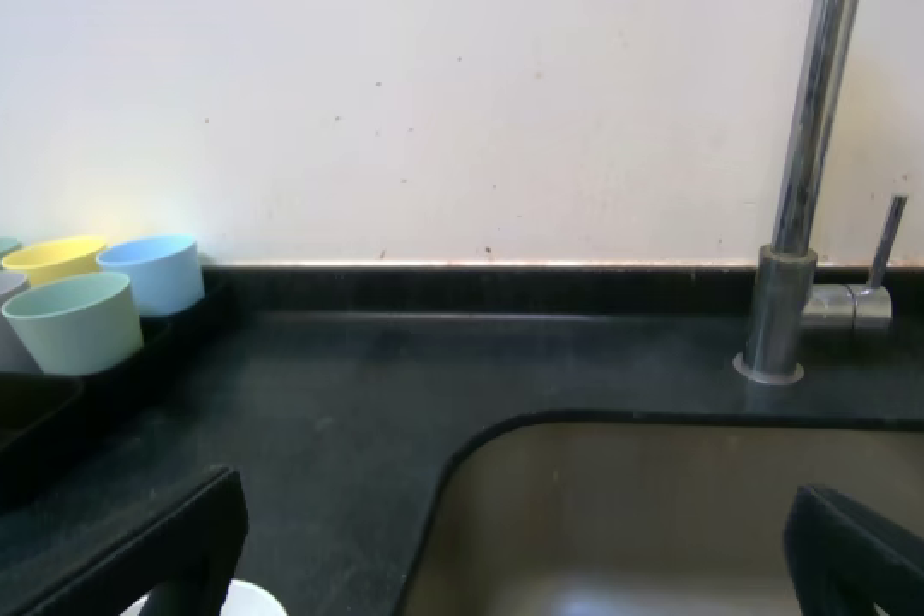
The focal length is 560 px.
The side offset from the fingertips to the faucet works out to 0.17 meters right.
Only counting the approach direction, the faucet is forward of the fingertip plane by 0.28 meters.
